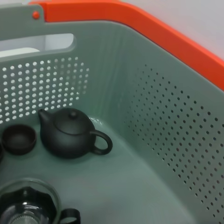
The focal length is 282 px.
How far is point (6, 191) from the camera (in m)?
0.329
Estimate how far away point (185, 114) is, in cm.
34.6
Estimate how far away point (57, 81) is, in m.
0.413
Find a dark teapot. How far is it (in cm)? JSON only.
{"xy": [70, 135], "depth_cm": 37.9}
